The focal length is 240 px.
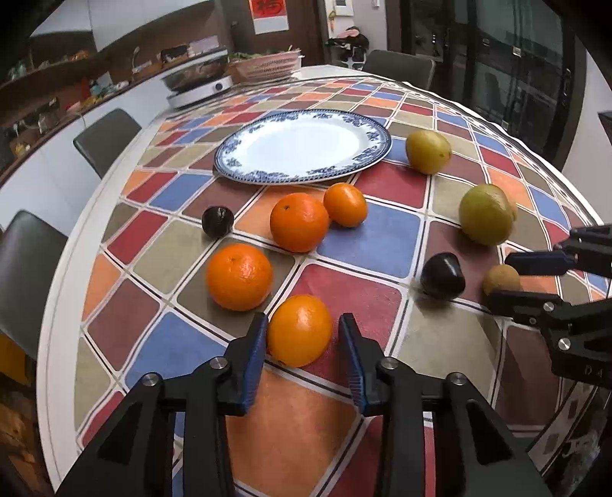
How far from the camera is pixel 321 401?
0.106 m

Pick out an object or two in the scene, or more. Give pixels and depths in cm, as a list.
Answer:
- tablecloth (363, 237): 16.9 cm
- plate (373, 151): 22.5 cm

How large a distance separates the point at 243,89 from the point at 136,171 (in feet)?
1.713

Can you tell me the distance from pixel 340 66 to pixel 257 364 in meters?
2.443

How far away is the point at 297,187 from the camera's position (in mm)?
214

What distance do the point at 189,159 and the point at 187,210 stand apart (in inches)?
5.50

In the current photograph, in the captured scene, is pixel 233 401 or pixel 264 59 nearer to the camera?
pixel 233 401

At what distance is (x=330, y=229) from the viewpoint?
177 mm

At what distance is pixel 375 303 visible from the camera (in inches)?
5.38

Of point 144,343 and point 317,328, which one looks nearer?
point 317,328

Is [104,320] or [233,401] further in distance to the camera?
[104,320]

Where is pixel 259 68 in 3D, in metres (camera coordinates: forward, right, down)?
(0.567, -0.142, -0.622)

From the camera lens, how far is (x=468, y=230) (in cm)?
14.3

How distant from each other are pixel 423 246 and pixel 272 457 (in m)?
0.168

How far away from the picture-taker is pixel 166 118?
0.569 meters

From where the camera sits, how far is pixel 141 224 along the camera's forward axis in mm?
217

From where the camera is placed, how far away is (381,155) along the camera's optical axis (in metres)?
0.212

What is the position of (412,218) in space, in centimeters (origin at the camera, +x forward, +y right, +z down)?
(17.6, 9.0, -3.4)
